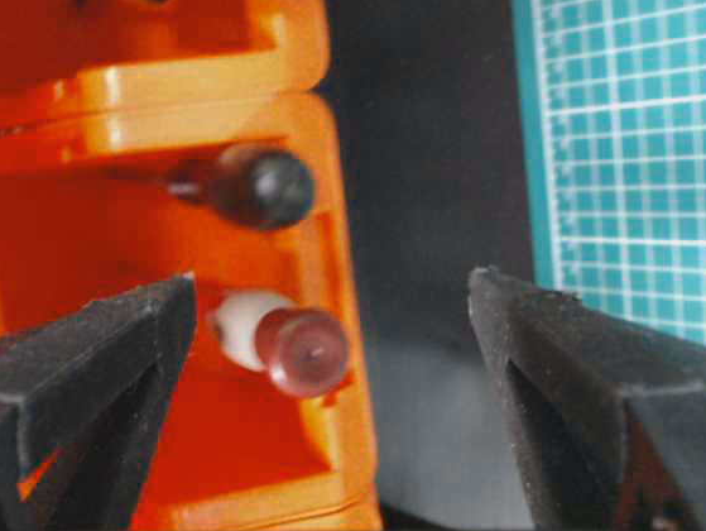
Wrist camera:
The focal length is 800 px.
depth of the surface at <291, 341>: 6.9 inches
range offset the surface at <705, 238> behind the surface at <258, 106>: 3.4 inches
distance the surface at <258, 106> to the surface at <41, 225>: 6.9 inches
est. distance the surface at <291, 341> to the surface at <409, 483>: 10.6 inches
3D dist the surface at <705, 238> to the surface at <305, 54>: 6.5 inches
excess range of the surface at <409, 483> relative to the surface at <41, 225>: 3.4 inches
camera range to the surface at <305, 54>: 8.0 inches
